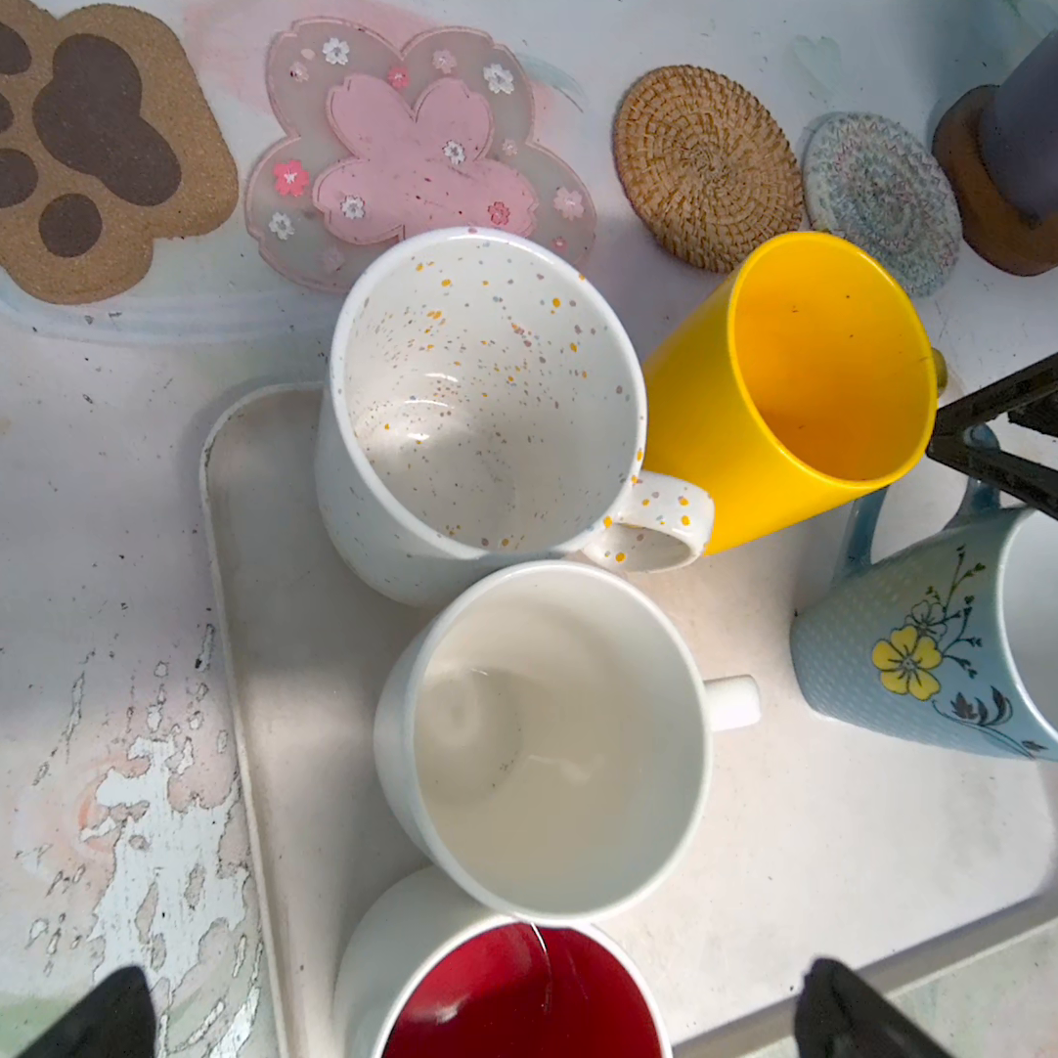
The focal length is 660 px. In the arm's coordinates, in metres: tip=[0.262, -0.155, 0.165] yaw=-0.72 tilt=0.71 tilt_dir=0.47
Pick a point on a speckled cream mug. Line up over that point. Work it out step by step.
Speckled cream mug: pixel (484, 408)
Going straight down, the gripper lands at: (351, 822)
Gap right in the image ≈ 0.045 m
Gap up in the image ≈ 0.146 m
Image right, in the arm's axes = (cos(yaw), sin(yaw)) = (cos(-0.72), sin(-0.72)) = (0.752, -0.659)
Image up, in the arm's axes = (-sin(yaw), cos(yaw)) = (0.659, 0.752)
Move = gap right * image right + gap up * image up = 0.045 * (0.752, -0.659) + 0.146 * (0.659, 0.752) = (0.130, 0.080) m
Target = tip + move = (0.262, -0.155) + (0.130, 0.080) = (0.392, -0.075) m
Distance to move = sqrt(0.130^2 + 0.080^2) = 0.153 m
Lined up already (within 0.02 m)? 0.153 >= 0.02, so no
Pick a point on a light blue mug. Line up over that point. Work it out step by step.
Light blue mug: pixel (983, 652)
Going straight down, the gripper lands at: (351, 822)
Gap right in the image ≈ 0.181 m
Gap up in the image ≈ 0.051 m
Image right, in the arm's axes = (cos(yaw), sin(yaw)) = (cos(-0.72), sin(-0.72)) = (0.752, -0.659)
Image up, in the arm's axes = (-sin(yaw), cos(yaw)) = (0.659, 0.752)
Move = gap right * image right + gap up * image up = 0.181 * (0.752, -0.659) + 0.051 * (0.659, 0.752) = (0.170, -0.081) m
Target = tip + move = (0.262, -0.155) + (0.170, -0.081) = (0.432, -0.236) m
Distance to move = sqrt(0.170^2 + (-0.081)^2) = 0.188 m
Lined up already (within 0.02 m)? 0.188 >= 0.02, so no
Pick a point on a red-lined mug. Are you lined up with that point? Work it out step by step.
Red-lined mug: pixel (513, 1038)
Going straight down, the gripper lands at: (351, 822)
Gap right in the image ≈ 0.059 m
Gap up in the image ≈ -0.072 m
Image right, in the arm's axes = (cos(yaw), sin(yaw)) = (cos(-0.72), sin(-0.72)) = (0.752, -0.659)
Image up, in the arm's axes = (-sin(yaw), cos(yaw)) = (0.659, 0.752)
Move = gap right * image right + gap up * image up = 0.059 * (0.752, -0.659) + (-0.072) * (0.659, 0.752) = (-0.003, -0.093) m
Target = tip + move = (0.262, -0.155) + (-0.003, -0.093) = (0.259, -0.248) m
Distance to move = sqrt((-0.003)^2 + (-0.093)^2) = 0.093 m
Lined up (within 0.02 m)? 0.093 >= 0.02, so no
